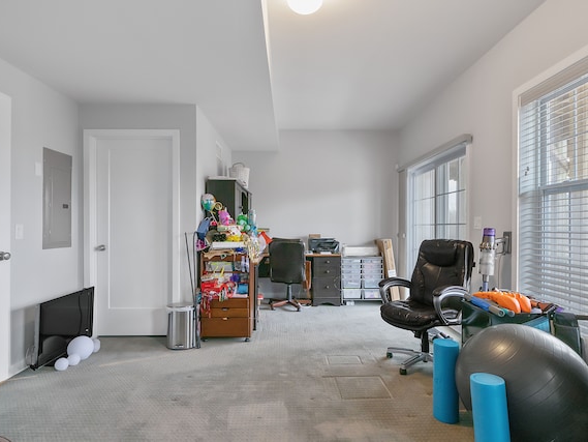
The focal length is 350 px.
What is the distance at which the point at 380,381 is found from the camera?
2588 mm

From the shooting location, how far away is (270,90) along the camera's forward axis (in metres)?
3.26

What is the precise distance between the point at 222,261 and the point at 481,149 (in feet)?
8.88

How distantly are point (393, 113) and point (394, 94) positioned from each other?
2.46ft

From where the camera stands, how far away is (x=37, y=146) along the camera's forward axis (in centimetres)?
304

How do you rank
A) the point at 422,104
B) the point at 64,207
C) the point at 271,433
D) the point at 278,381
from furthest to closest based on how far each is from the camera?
the point at 422,104 → the point at 64,207 → the point at 278,381 → the point at 271,433

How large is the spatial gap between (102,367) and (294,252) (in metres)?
2.60

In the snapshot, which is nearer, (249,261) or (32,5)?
(32,5)

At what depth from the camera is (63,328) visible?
9.98 ft

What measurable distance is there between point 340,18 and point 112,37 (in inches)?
62.5

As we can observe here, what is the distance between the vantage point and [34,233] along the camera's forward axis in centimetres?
299

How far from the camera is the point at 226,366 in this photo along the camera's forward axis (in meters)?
2.90

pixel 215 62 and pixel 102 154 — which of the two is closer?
pixel 215 62

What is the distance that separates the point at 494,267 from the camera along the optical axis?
2.90m

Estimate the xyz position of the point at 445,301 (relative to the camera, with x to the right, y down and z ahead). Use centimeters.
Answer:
(120, 64, 277)

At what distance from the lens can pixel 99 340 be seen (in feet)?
11.7

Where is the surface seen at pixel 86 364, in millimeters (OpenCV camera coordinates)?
(-1745, 1206, 2975)

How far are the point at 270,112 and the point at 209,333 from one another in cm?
243

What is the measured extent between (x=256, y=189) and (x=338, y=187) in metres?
1.35

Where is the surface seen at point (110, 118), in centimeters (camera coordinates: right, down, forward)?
(-188, -105, 362)

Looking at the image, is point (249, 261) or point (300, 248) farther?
point (300, 248)

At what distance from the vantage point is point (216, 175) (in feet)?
15.3

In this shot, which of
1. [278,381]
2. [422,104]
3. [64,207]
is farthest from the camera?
[422,104]
